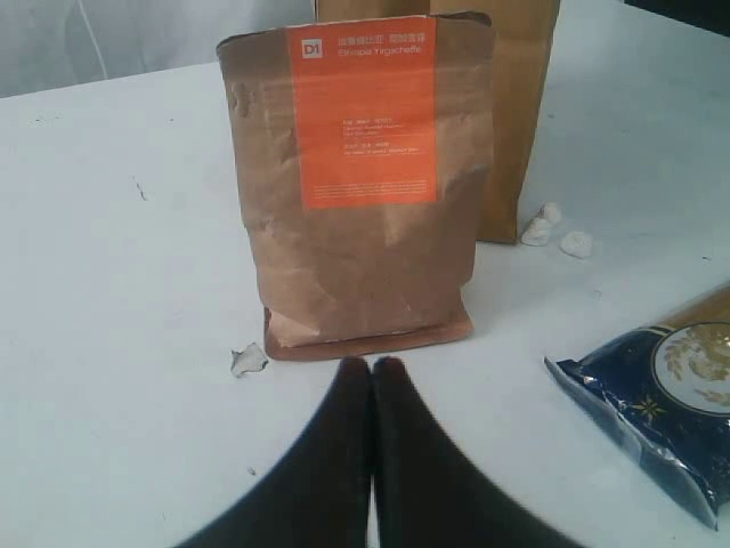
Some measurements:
Camera distance of the spot at pixel (224, 421) (centimeters)?
=> about 29.3 centimeters
Of the spot at pixel (564, 339) and the spot at pixel (267, 502), which is a longer way from the camera?
=> the spot at pixel (564, 339)
Now find how far the spot at pixel (267, 502) is from the spot at pixel (457, 530). [centimeters]
=> about 2.3 centimeters
Can you measure the spot at pixel (434, 321) to the spot at pixel (177, 88) (centimeters)?
=> about 44.5 centimeters
what's the real distance the spot at pixel (564, 339) to the spot at pixel (363, 418)
[centimeters]
=> about 27.7 centimeters
Of the spot at pixel (177, 88) and the spot at pixel (363, 418), which lies nearer to the camera?
=> the spot at pixel (363, 418)
